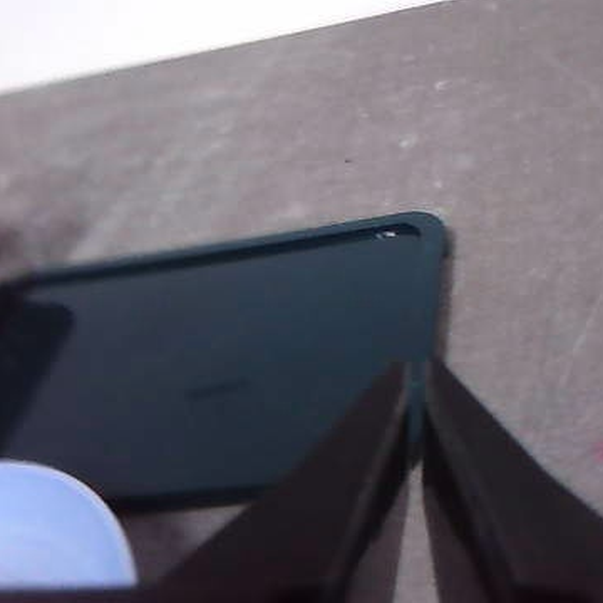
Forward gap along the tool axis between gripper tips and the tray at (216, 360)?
18.8 cm.
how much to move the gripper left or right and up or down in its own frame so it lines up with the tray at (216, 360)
Left by 8.9 cm and down by 12.0 cm.
